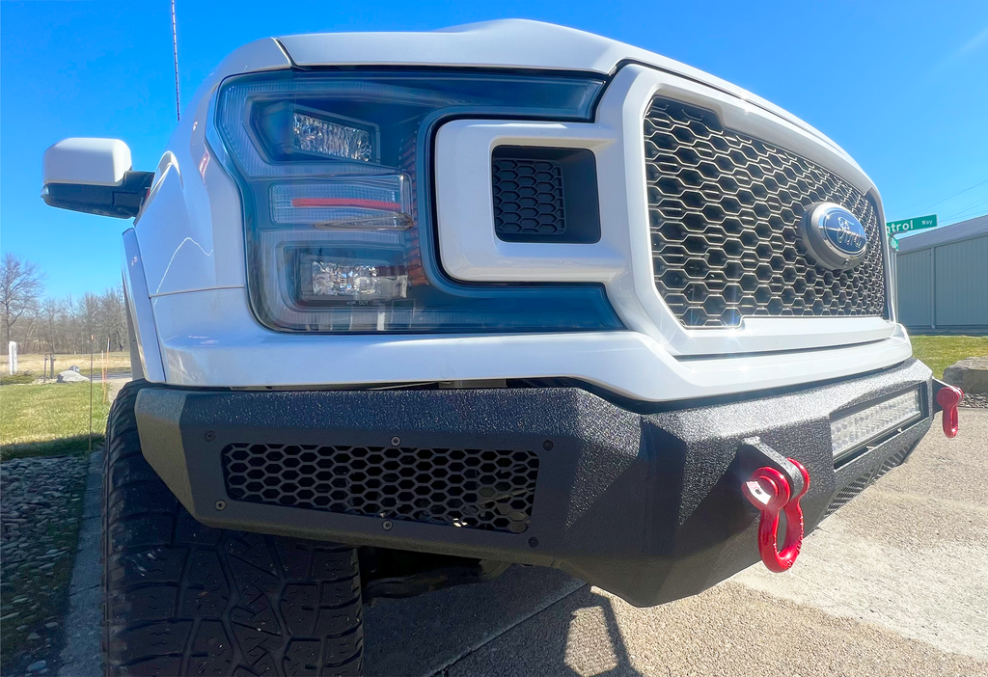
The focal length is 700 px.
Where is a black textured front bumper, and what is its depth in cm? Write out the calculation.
Pixel: (582, 484)
Endpoints: (143, 449), (896, 461)
Size in the image = √((896 - 143)² + (461 - 449)²) = 753 px
Physical size ≈ 124.0 cm
Distance from the camera = focal length × physical size / size in the image = 700 × 124.0 / 753 = 115.3 cm
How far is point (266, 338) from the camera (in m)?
1.171
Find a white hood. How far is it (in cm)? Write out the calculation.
Pixel: (504, 54)
Endpoints: (279, 39), (839, 149)
Size in the image = √((839 - 279)² + (149 - 39)²) = 571 px
Physical size ≈ 105.3 cm
Distance from the camera = focal length × physical size / size in the image = 700 × 105.3 / 571 = 129.1 cm
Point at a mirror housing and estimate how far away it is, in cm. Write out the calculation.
Pixel: (94, 177)
Endpoints: (42, 165), (147, 191)
Size in the image = √((147 - 42)² + (191 - 165)²) = 108 px
Physical size ≈ 26.2 cm
Distance from the camera = focal length × physical size / size in the image = 700 × 26.2 / 108 = 169.8 cm
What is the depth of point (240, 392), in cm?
116.2
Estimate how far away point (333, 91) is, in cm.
124.5
